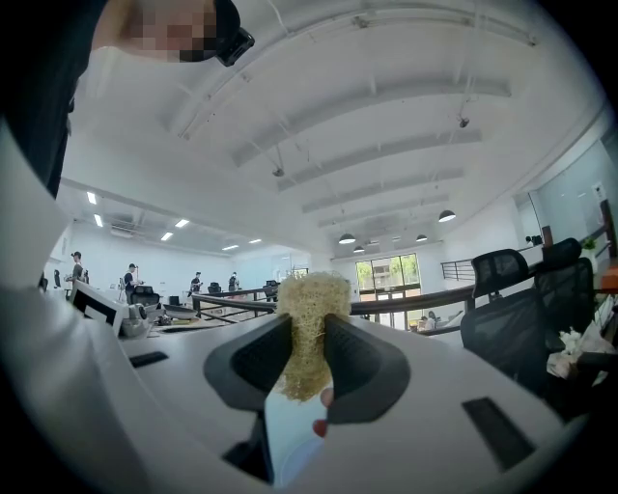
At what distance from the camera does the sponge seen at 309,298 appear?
Around 10.2 cm.

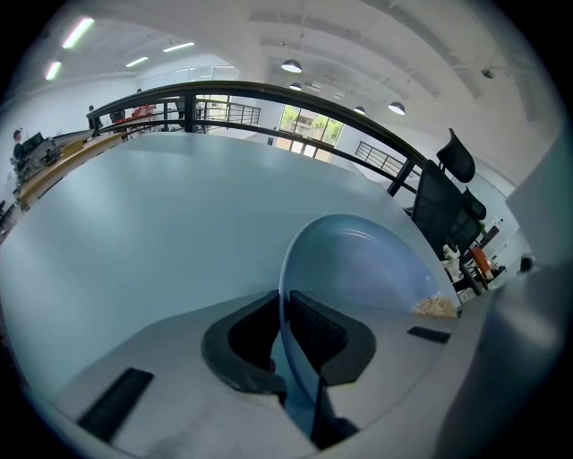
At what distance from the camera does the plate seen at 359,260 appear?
Around 15.9 cm.

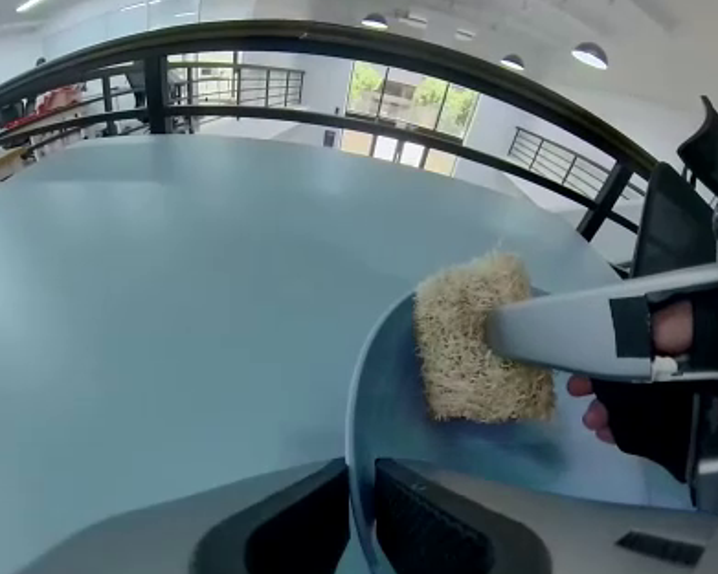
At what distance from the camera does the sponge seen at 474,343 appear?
Around 12.9 cm.

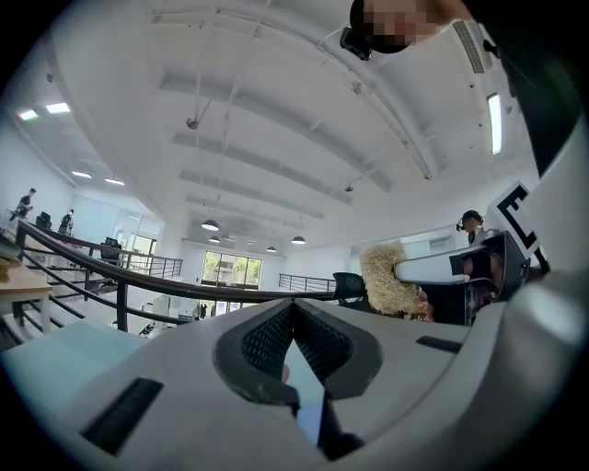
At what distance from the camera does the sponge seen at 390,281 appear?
Around 12.8 cm.

